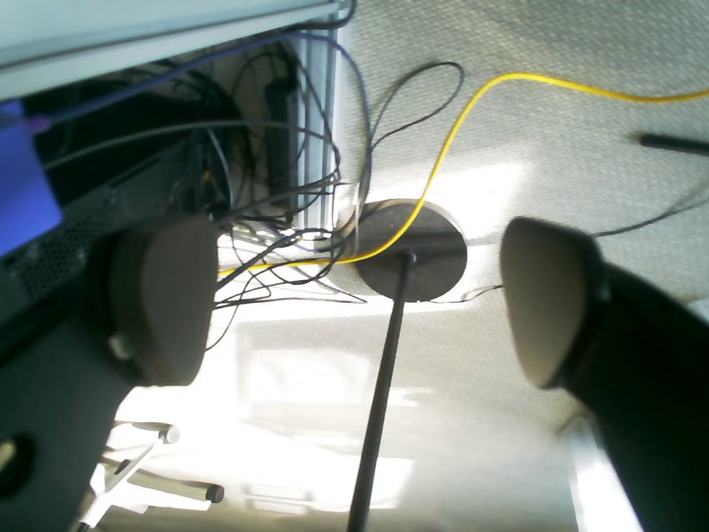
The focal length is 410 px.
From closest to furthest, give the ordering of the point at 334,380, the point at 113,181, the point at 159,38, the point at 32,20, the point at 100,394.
the point at 100,394
the point at 32,20
the point at 159,38
the point at 113,181
the point at 334,380

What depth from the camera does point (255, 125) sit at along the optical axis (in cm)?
62.7

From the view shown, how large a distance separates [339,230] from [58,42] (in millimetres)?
572

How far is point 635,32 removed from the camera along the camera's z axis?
0.496 metres

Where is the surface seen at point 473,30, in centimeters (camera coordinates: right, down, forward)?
(15.6, -30.8, 52.8)

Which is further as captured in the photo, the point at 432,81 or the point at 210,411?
the point at 210,411

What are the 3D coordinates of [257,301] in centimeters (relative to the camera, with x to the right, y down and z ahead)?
(-20.4, 7.5, 85.0)

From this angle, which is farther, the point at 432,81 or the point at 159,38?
the point at 432,81

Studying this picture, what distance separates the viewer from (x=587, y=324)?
68 mm

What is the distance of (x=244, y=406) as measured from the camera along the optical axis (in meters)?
1.112

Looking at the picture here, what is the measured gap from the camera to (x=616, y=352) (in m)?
0.065

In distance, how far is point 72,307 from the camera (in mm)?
64

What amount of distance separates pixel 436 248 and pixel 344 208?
176mm

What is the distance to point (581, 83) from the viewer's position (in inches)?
21.22

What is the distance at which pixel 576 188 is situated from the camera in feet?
2.037

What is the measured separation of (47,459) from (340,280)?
28.95 inches

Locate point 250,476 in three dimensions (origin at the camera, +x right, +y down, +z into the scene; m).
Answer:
(-0.351, 0.710, 1.364)

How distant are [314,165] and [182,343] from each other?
0.589m

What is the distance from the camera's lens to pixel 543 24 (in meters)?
0.509

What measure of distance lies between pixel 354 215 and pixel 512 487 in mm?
970

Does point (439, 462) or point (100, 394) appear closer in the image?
point (100, 394)

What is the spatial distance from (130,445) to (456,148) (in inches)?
54.20

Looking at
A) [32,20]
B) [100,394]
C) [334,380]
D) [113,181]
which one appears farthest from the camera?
[334,380]
